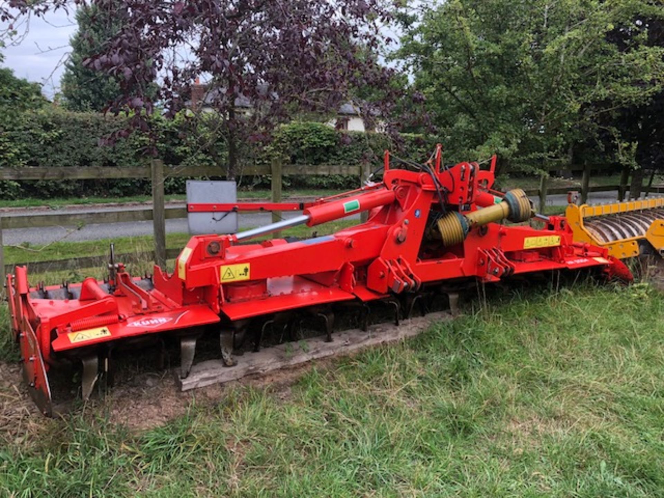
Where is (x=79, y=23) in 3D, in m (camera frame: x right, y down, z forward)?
(-2.40, -2.14, 5.25)

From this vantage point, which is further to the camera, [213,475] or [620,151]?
[620,151]

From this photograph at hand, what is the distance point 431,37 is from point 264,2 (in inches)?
135

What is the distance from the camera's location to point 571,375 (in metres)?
3.81

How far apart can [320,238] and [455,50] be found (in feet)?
13.6

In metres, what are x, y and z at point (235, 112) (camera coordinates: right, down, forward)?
(-0.94, -1.33, 5.40)

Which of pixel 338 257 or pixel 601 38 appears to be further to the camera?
pixel 601 38

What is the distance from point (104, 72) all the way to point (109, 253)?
63.7 inches

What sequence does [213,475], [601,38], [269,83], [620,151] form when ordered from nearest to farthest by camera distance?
[213,475]
[269,83]
[601,38]
[620,151]

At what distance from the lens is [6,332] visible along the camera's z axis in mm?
4086

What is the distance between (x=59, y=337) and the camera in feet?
9.77

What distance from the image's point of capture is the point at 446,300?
520 cm

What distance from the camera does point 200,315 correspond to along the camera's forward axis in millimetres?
3416

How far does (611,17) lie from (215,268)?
638 centimetres

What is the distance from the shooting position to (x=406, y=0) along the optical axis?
21.4 feet

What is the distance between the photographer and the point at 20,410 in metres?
3.21

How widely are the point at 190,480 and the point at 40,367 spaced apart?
102cm

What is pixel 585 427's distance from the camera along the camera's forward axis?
3195 mm

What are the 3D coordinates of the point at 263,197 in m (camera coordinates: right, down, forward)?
(-1.96, -1.47, 15.84)

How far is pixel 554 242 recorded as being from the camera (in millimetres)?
5340

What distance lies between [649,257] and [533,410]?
3529 mm

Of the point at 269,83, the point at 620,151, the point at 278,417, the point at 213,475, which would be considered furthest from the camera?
the point at 620,151
